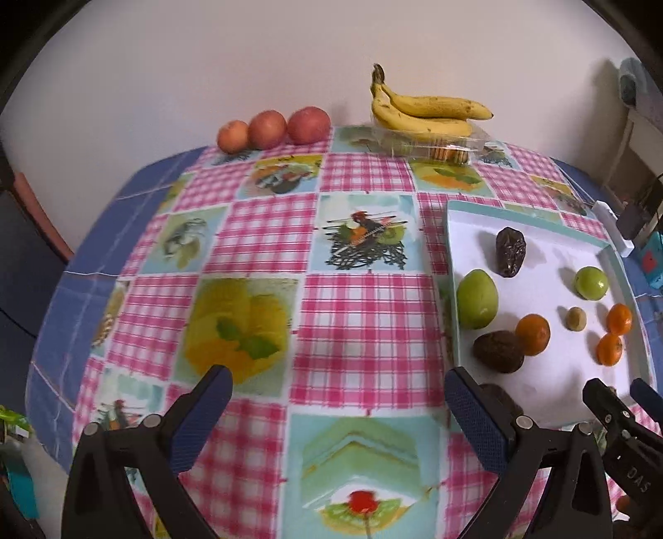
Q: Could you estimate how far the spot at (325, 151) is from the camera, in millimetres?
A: 382 millimetres from the camera.
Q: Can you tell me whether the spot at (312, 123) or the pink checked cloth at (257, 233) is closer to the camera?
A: That's the pink checked cloth at (257, 233).
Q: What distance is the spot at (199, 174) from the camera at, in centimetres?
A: The spot at (199, 174) sits about 38.5 centimetres away.
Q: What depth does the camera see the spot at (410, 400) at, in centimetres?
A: 17.5 centimetres, roughly.
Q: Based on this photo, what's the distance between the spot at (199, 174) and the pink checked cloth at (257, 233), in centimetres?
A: I'd say 24.0 centimetres.
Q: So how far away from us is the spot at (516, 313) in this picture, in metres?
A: Its depth is about 0.198 metres.
